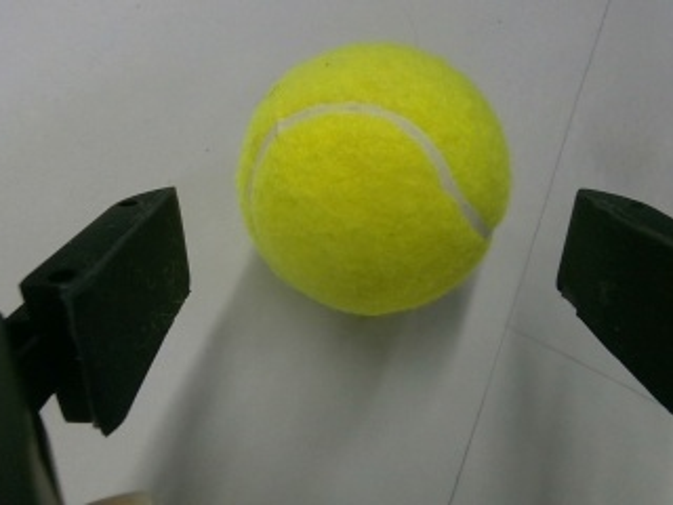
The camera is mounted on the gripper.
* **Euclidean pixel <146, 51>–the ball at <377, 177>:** 5.1 inches.
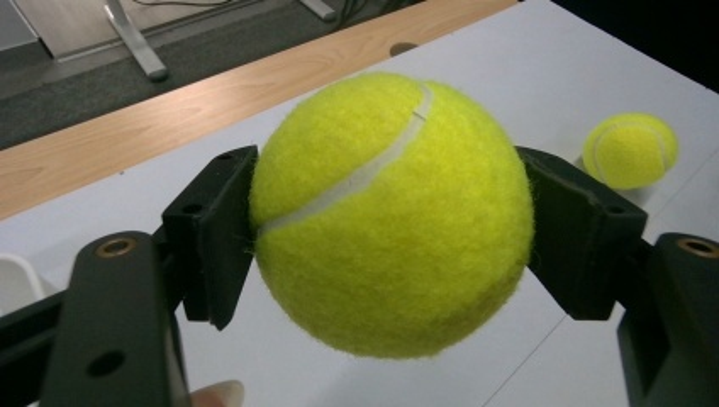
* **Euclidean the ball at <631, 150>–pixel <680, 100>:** 8.8 inches.
